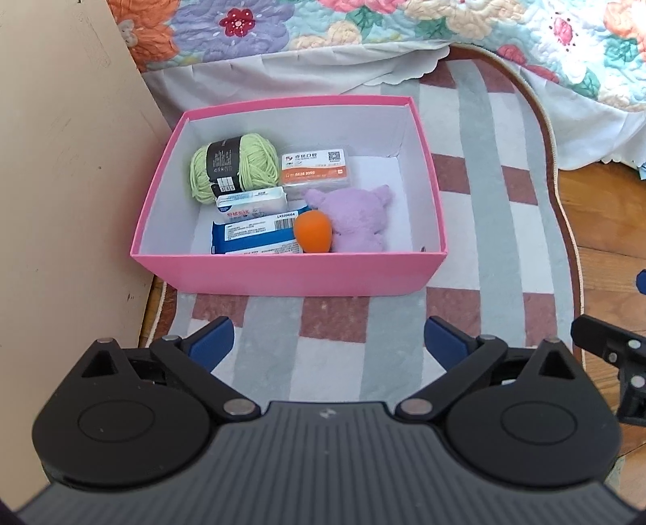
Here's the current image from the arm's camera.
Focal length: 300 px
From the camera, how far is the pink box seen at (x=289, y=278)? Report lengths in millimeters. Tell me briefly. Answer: The range from the camera to the pink box seen at (x=289, y=278) is 276 mm.
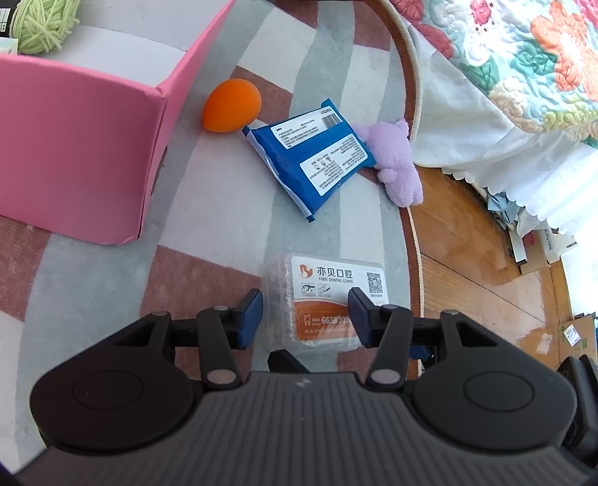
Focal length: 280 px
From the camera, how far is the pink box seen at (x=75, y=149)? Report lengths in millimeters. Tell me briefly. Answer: The range from the camera to the pink box seen at (x=75, y=149) is 59 mm.
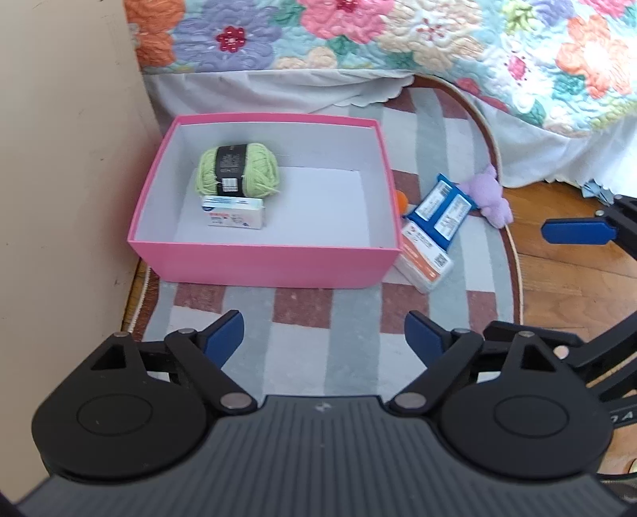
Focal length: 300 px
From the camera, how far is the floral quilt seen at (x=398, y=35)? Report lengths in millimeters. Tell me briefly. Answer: The range from the camera to the floral quilt seen at (x=398, y=35) is 351 mm.
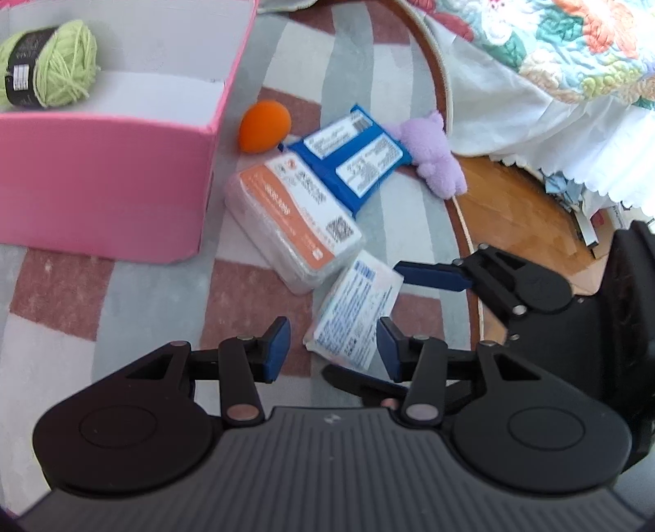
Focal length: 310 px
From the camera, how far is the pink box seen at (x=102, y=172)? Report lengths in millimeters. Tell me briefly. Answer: The range from the camera to the pink box seen at (x=102, y=172) is 91 mm.
